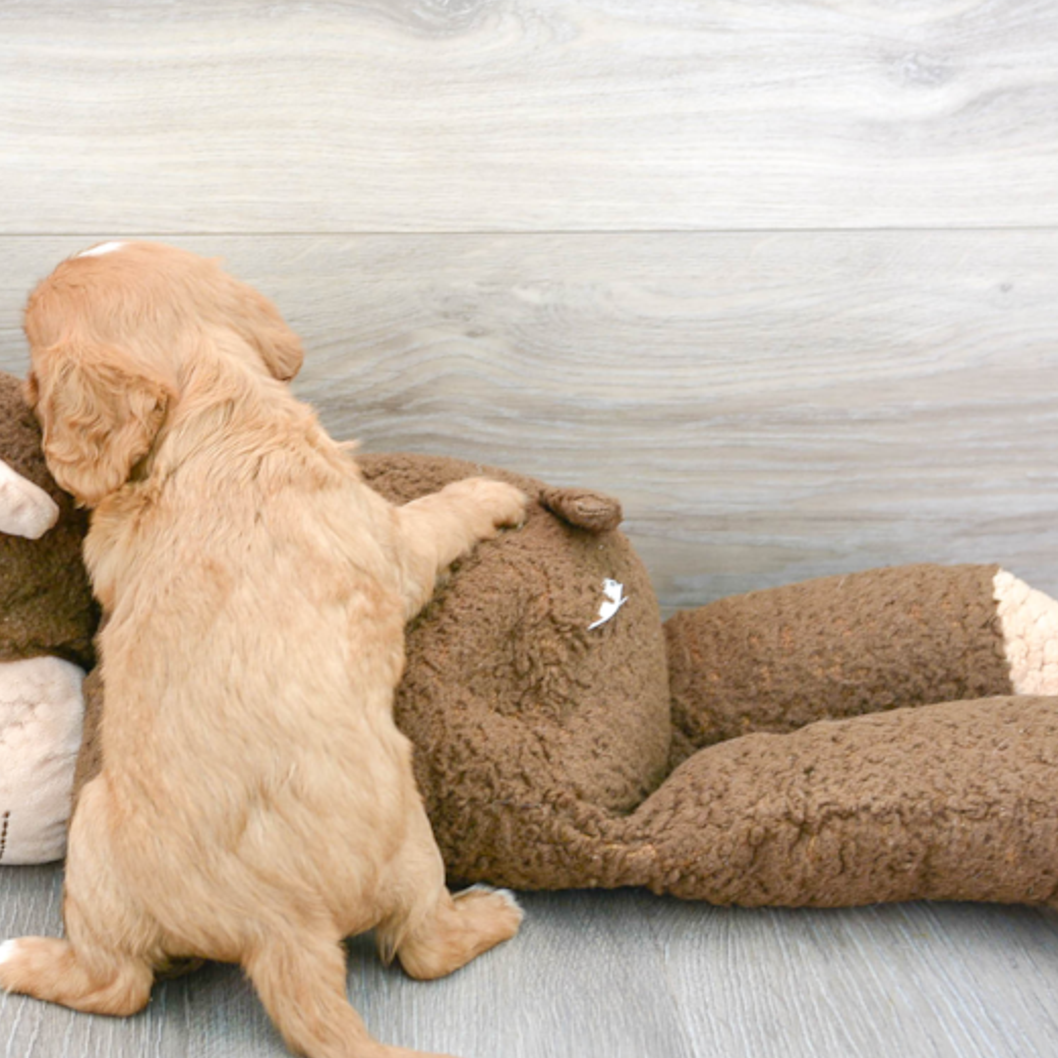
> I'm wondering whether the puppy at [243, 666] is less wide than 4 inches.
no
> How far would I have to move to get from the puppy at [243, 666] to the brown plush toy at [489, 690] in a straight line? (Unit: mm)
~123 millimeters
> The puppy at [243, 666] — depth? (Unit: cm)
~67.6 centimeters
